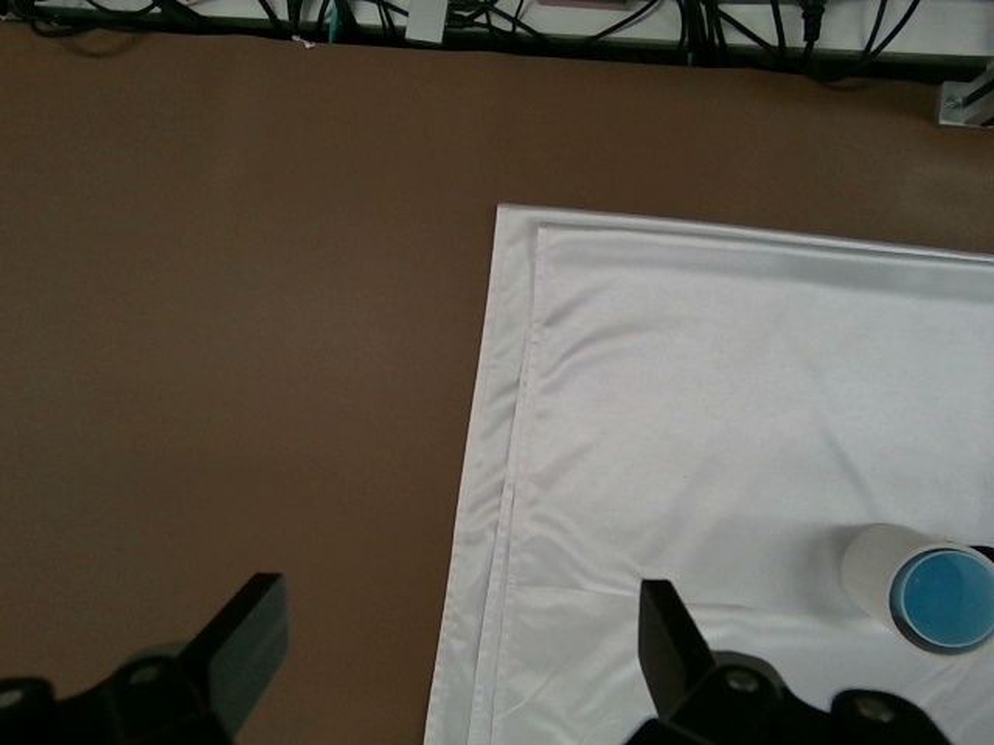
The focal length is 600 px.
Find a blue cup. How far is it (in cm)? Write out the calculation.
Location: (943, 589)
Edges: (941, 550), (941, 652)
Size in the image = 652 - 550 = 102 px
Real size ≈ 8.2 cm
Distance from the camera = focal length × real size / size in the image = 600 × 8.2 / 102 = 48.2 cm
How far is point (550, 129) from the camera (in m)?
0.597
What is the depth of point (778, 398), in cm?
57.3
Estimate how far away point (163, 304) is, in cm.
63.0
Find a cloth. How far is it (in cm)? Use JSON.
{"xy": [709, 399], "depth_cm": 57.9}
